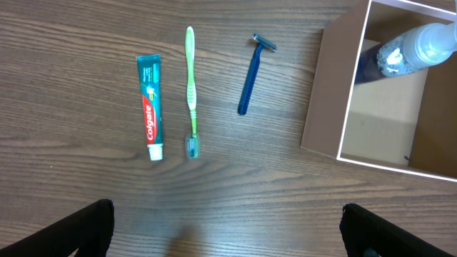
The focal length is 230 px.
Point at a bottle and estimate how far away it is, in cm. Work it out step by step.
Pixel: (423, 47)
Opposite edges: (399, 35), (412, 72)
Span in pixels = sqrt((412 - 399)^2 + (72 - 35)^2) = 39 px
Physical span: about 4.2 cm
Distance from the camera = focal length * physical span / span in pixels = 230 * 4.2 / 39 = 24.8 cm
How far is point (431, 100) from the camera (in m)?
0.352
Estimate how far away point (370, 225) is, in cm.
7.7
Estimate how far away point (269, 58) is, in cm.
34.5
